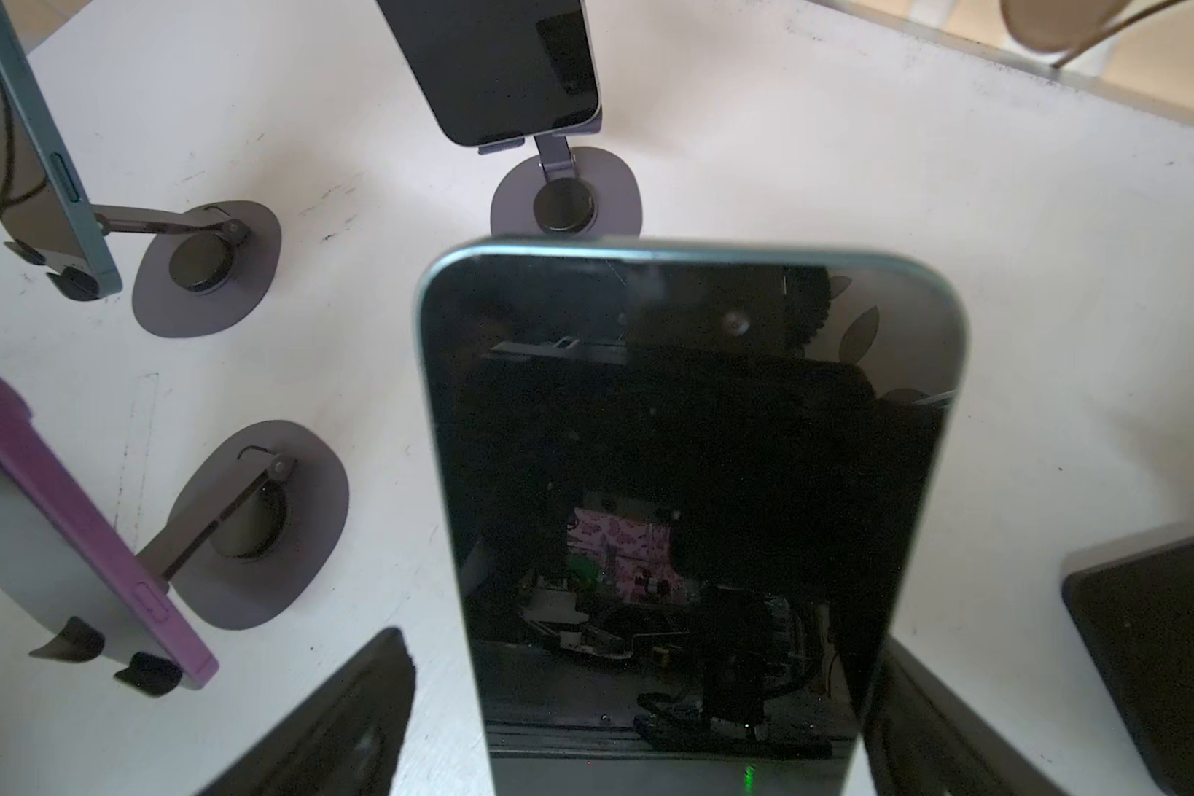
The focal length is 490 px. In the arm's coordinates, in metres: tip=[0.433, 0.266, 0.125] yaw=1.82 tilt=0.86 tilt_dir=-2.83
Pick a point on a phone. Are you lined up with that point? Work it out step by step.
Phone: at (481, 12)
Going straight down, the gripper lands at: (627, 654)
Offset right in the picture ≈ -0.054 m
Offset up in the picture ≈ 0.192 m
Picture right, in the arm's axes = (cos(yaw), sin(yaw)) = (cos(1.82), sin(1.82)) = (-0.247, 0.969)
Picture up, in the arm's axes = (-sin(yaw), cos(yaw)) = (-0.969, -0.247)
Move = offset right × picture right + offset up × picture up = -0.054 × (-0.247, 0.969) + 0.192 × (-0.969, -0.247) = (-0.173, -0.100) m
Goal = tip + move = (0.433, 0.266) + (-0.173, -0.100) = (0.260, 0.166) m
Distance to move = √((-0.173)² + (-0.100)²) = 0.200 m
Lined up (within 0.02 m)? 0.200 ≥ 0.02, so no
